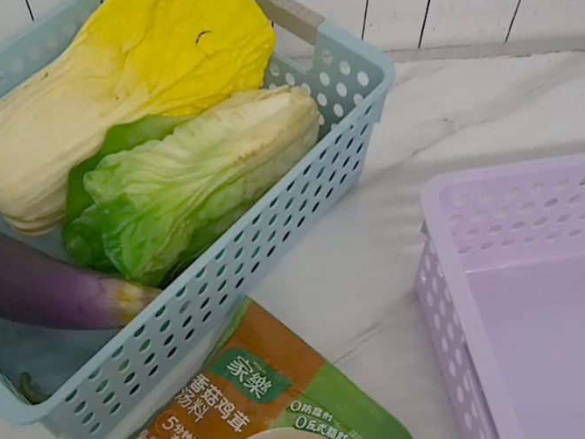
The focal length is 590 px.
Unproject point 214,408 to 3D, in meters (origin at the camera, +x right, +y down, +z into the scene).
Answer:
(-0.044, 0.101, 0.320)

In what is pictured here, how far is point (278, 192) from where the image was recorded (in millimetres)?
335

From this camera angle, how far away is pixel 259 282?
38.9cm

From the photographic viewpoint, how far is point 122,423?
32.5 centimetres

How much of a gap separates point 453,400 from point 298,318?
0.340 ft

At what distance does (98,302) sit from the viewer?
0.31 metres

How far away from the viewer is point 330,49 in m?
0.40

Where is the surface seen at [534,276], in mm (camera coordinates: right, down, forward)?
(155, 38, 397)

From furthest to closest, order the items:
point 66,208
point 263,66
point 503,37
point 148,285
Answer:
point 503,37
point 263,66
point 66,208
point 148,285

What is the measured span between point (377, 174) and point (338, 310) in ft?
0.36

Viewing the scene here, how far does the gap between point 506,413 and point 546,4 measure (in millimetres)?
386

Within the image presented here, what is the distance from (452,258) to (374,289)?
89mm

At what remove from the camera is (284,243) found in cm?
39.0

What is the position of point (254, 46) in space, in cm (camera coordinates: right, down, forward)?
(-2.6, -9.7, 39.6)

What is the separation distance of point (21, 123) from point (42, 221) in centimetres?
5.5

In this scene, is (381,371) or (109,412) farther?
(381,371)

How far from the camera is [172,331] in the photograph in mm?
317

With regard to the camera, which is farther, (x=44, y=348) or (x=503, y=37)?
(x=503, y=37)

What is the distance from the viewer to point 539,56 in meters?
0.52

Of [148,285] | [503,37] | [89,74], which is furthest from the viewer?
[503,37]

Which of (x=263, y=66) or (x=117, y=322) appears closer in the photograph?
(x=117, y=322)

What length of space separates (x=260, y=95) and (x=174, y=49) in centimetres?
6.0

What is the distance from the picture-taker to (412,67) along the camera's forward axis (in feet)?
1.68
